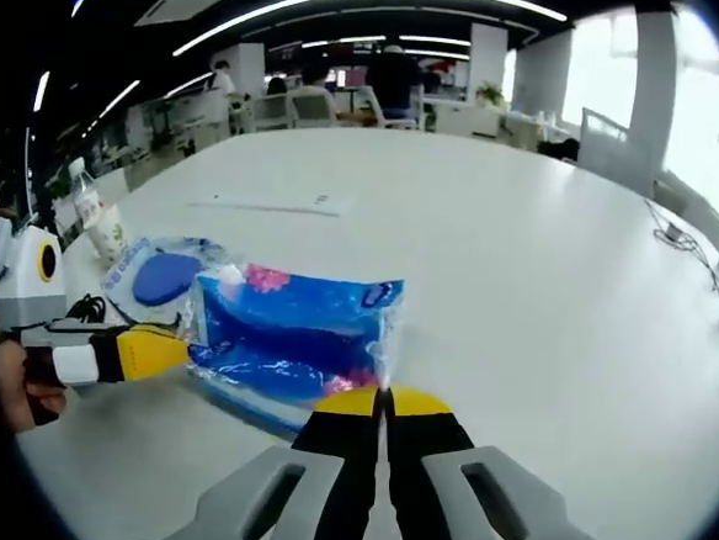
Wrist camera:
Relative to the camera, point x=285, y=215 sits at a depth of 12.4 in.
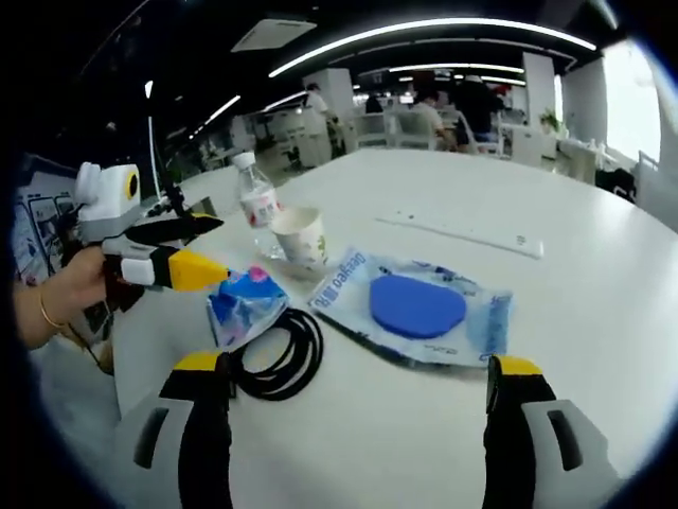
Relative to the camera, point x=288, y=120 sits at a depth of 180.2 in.
